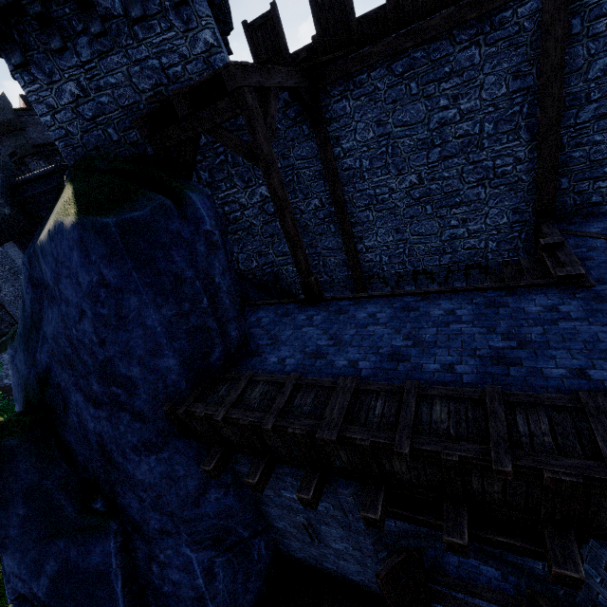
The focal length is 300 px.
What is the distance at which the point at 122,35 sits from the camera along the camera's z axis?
7.12 metres

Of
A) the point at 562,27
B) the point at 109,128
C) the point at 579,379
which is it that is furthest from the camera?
the point at 109,128

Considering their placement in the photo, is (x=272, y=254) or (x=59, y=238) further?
(x=272, y=254)

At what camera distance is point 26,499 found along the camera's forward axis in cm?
683

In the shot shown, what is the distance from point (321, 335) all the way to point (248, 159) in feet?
13.0

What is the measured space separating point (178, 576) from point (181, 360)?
4.93m

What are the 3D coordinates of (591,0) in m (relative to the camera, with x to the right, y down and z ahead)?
(5.38, -5.66, 5.67)

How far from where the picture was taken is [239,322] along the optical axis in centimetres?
671

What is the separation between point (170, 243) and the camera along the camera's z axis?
6008 mm

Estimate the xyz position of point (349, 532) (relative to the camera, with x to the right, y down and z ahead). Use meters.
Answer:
(0.87, 4.35, 5.76)

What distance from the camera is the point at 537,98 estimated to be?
6633mm

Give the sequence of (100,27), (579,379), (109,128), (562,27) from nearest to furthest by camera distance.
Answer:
(579,379)
(562,27)
(100,27)
(109,128)

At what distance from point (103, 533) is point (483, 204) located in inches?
477

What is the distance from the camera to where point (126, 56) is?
23.9 feet

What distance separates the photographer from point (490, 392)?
391 centimetres

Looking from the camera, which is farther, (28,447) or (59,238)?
(28,447)

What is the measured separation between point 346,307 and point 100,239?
5202 millimetres

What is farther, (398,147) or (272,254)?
(272,254)

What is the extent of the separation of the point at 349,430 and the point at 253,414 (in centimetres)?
165

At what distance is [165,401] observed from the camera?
6.12 meters

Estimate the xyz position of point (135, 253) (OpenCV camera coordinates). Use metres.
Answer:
(-3.22, -0.95, 5.81)

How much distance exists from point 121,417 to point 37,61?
852 cm

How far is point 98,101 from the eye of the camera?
7617 millimetres
